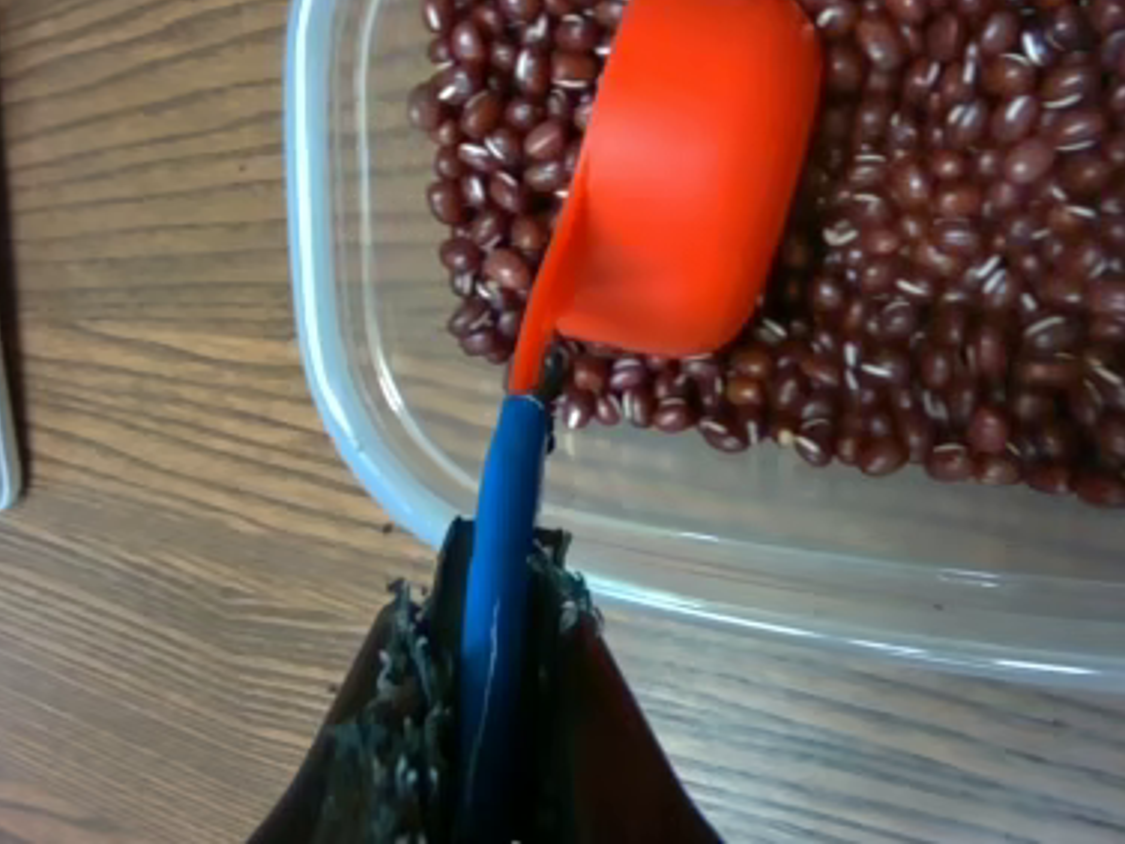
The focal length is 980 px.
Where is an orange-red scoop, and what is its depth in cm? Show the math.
Pixel: (650, 279)
Endpoints: (579, 167), (780, 234)
Apparent size = √((780 - 579)² + (234 - 167)²) = 212 px
Physical size ≈ 3.2 cm
Depth = focal length × physical size / apparent size = 980 × 3.2 / 212 = 14.8 cm
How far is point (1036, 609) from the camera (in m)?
0.18
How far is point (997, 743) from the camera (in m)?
0.18
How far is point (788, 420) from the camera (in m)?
0.17
